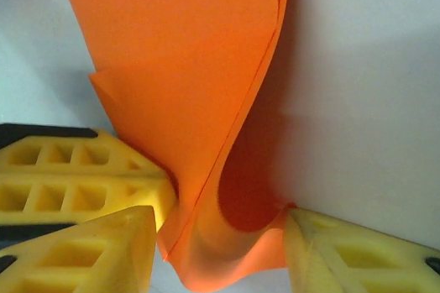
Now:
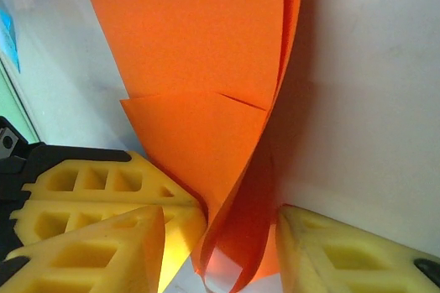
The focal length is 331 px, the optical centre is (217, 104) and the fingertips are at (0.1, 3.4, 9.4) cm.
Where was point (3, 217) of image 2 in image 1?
out of view
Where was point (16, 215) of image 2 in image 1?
out of view
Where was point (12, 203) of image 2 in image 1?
out of view
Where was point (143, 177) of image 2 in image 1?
[110, 152]
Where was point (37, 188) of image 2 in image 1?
out of view
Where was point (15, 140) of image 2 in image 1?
out of view
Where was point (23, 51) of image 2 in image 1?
out of view
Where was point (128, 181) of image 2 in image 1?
[94, 155]
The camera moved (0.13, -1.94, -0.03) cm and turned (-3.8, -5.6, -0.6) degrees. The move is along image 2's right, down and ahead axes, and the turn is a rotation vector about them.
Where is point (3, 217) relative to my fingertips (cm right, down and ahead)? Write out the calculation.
Same point in image 1: out of view, so can't triangulate
Estimated depth ≈ 11.4 cm
Right of the camera = (x - centre x) · depth / focal length = (3 - 217) · 11.4 / 331 = -7.4 cm
Down from the camera = (y - centre y) · depth / focal length = (217 - 104) · 11.4 / 331 = 3.9 cm
Offset = (right, down, depth) - fingertips = (-7.4, 3.9, 11.4) - (0.1, 3.4, 9.4) = (-7.5, 0.5, 2.0) cm
Between the fingers? no
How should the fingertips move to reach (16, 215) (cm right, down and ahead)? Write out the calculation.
Same point in image 1: out of view, so can't triangulate
Estimated depth ≈ 11.4 cm
Right of the camera = (x - centre x) · depth / focal length = (16 - 217) · 11.4 / 331 = -6.9 cm
Down from the camera = (y - centre y) · depth / focal length = (215 - 104) · 11.4 / 331 = 3.8 cm
Offset = (right, down, depth) - fingertips = (-6.9, 3.8, 11.4) - (0.1, 3.4, 9.4) = (-7.0, 0.4, 2.0) cm
Between the fingers? no
